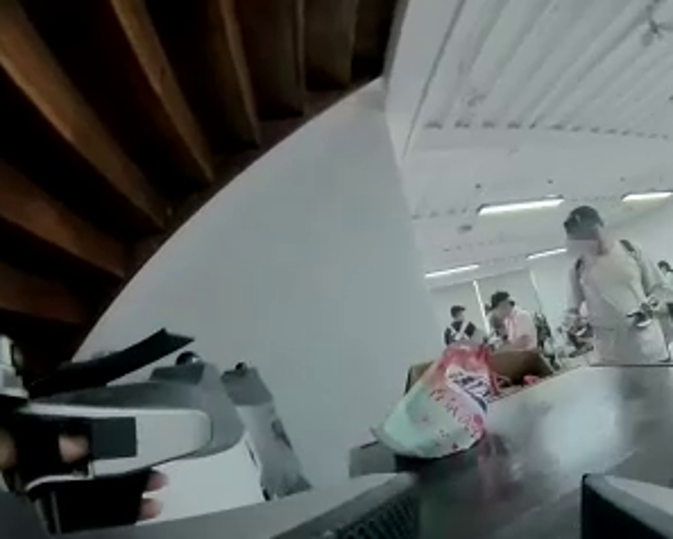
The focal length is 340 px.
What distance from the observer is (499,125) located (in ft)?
8.768

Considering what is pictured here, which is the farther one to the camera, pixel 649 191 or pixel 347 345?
pixel 649 191

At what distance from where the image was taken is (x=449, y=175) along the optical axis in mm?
3406

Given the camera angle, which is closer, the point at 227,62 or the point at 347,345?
the point at 227,62

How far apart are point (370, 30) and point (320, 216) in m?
1.000

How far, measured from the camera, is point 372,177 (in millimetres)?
1936

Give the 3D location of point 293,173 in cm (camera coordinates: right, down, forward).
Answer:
(-23.5, -49.2, 187.9)

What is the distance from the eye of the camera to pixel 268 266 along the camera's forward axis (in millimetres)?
1785

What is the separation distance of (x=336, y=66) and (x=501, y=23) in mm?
977

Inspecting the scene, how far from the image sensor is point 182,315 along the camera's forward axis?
1.714 m

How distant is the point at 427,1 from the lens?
4.292 feet

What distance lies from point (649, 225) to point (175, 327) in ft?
22.192

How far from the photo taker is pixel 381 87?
1.991m

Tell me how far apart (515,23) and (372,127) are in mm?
1050

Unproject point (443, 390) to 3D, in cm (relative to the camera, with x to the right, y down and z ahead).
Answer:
(15.6, 19.1, 50.2)

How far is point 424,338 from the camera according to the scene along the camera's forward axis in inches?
69.16

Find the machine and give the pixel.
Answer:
(669,426)
